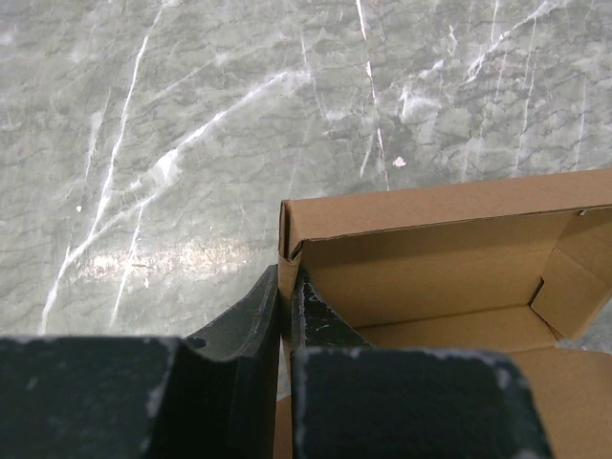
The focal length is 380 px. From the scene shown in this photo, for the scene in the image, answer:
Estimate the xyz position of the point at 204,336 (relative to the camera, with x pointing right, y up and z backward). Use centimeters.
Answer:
(-2.1, -2.2, -7.9)

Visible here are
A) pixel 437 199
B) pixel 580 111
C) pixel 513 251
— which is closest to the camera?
pixel 437 199

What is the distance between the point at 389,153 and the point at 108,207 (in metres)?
0.15

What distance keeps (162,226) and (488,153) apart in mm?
179

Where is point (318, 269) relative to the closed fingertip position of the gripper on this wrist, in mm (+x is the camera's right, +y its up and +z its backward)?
(12, 2, -6)

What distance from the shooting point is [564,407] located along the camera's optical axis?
0.16 m

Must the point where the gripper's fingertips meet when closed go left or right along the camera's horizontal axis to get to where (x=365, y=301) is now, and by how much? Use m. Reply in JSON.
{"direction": "right", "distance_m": 0.034}

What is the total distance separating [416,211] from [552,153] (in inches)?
5.79

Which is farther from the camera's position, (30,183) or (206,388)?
(30,183)

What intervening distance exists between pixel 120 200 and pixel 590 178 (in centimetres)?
19.7

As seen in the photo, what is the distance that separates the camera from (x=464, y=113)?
210 millimetres

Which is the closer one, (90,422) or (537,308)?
(90,422)

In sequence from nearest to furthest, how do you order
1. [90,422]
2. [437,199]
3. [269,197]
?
1. [90,422]
2. [437,199]
3. [269,197]

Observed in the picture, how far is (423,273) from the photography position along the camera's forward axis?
16.6cm

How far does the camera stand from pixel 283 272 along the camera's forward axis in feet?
0.41

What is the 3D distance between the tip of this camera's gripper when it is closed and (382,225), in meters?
0.05

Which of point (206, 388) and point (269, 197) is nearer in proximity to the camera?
point (206, 388)

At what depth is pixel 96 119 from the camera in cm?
19.0

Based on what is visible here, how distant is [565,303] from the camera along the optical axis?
17.1 centimetres

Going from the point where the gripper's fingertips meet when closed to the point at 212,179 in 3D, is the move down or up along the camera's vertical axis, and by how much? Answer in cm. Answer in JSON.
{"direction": "up", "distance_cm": 4.4}

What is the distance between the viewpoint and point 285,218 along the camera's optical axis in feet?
0.41

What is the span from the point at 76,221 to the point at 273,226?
9.5cm

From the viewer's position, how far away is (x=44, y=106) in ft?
0.62

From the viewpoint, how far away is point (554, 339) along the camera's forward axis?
0.589 ft

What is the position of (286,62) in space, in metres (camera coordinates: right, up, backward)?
(-0.010, 0.093, -0.206)

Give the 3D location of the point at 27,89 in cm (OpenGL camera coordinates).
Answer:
(-14.2, 7.3, -19.0)

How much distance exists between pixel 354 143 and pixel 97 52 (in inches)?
5.72
